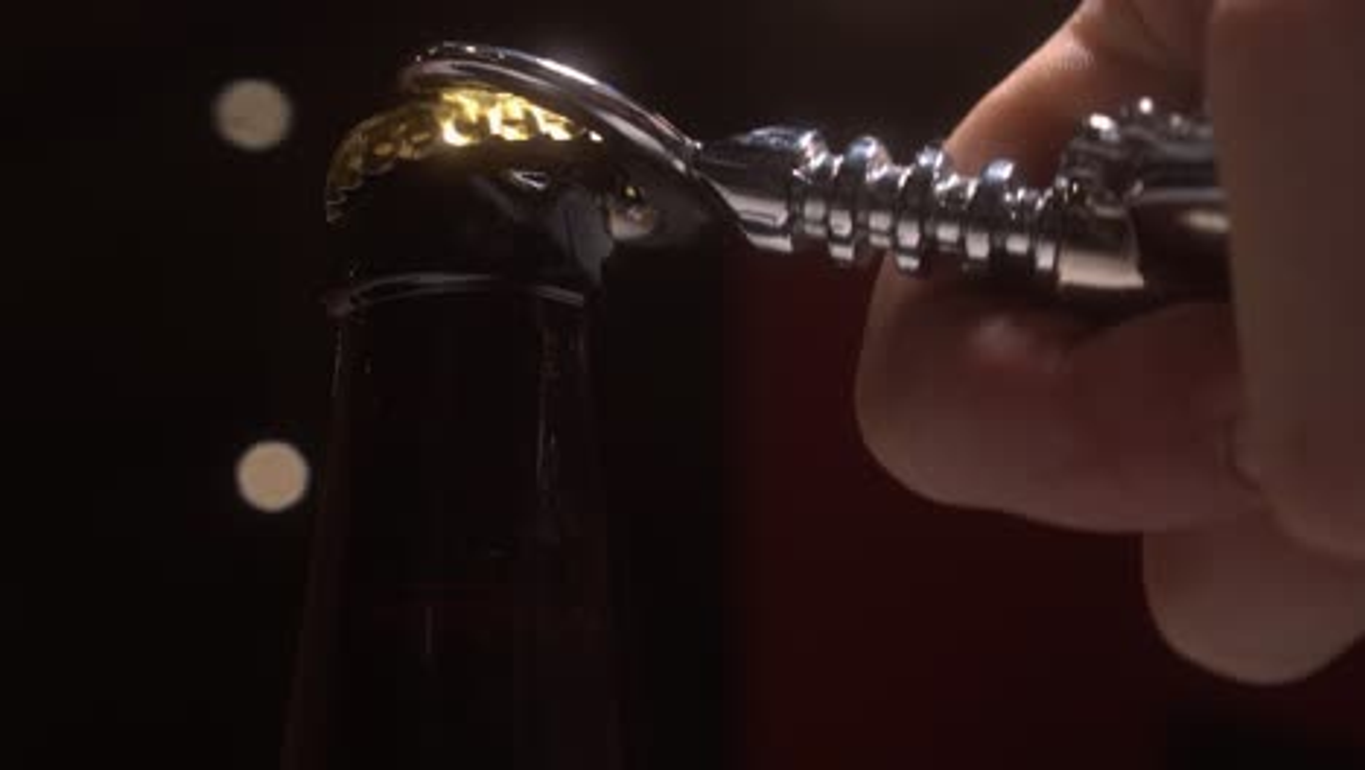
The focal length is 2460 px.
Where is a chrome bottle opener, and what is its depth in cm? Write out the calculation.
Position in the image: (896, 211)
Edge pixels: (345, 158), (1220, 237)
Span in the image = √((1220 − 345)² + (237 − 158)²) = 879 px
Actual span ≈ 9.3 cm
Distance = focal length × actual span ÷ span in the image = 2460 × 9.3 ÷ 879 = 26.0 cm
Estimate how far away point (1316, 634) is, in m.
0.304
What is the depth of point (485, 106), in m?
0.324
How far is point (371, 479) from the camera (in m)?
0.336
